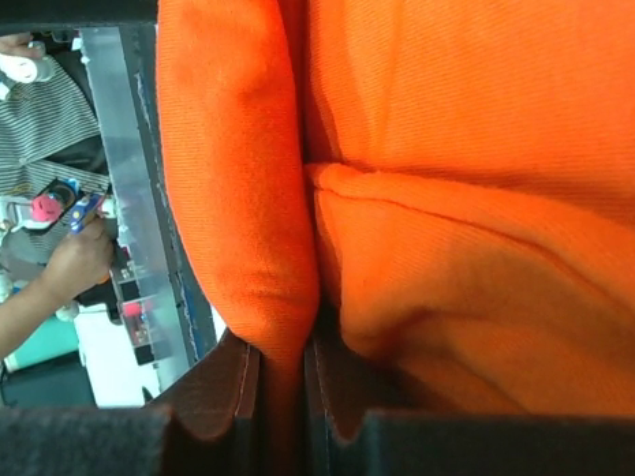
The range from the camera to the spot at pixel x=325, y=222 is 109 mm.
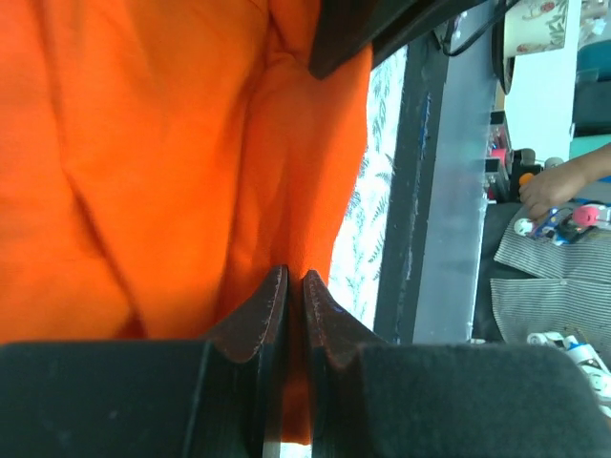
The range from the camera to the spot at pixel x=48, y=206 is 116 mm.
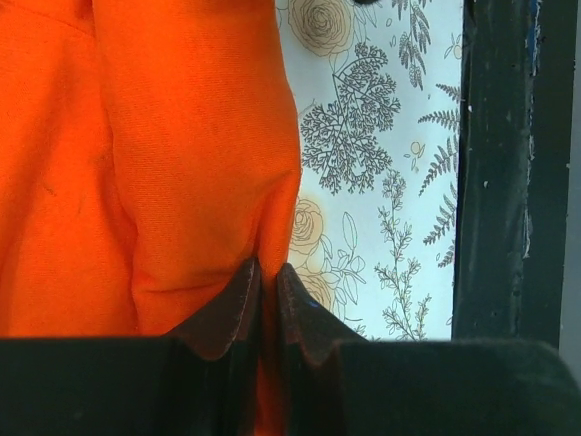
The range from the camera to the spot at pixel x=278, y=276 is 130 mm.
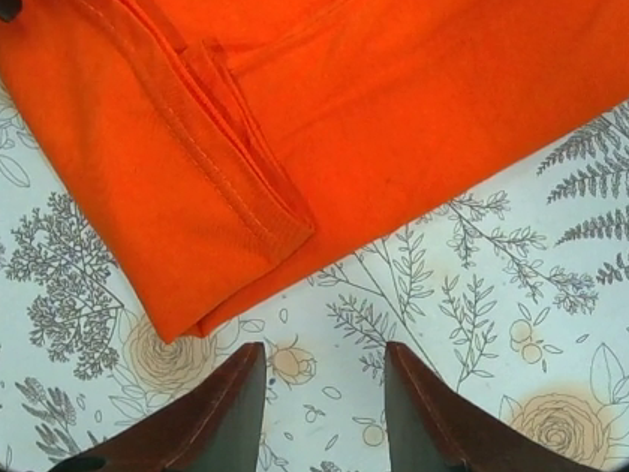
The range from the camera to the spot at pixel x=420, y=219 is 252 mm.
